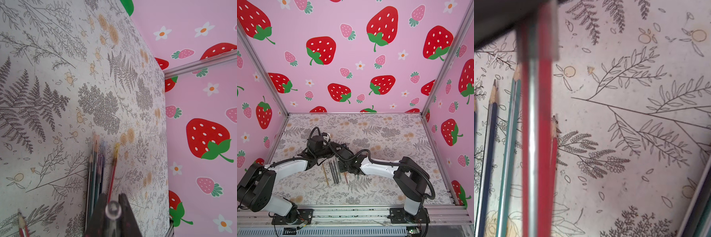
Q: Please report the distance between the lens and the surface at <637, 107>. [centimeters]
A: 16.9
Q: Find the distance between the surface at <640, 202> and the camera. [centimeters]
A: 16.0
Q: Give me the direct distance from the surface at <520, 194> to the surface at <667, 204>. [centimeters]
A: 9.9
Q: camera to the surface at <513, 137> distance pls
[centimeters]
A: 16.0
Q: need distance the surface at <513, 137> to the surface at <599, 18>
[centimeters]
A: 10.5
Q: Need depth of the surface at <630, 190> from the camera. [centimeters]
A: 16.1
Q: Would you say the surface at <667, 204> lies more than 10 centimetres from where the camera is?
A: Yes
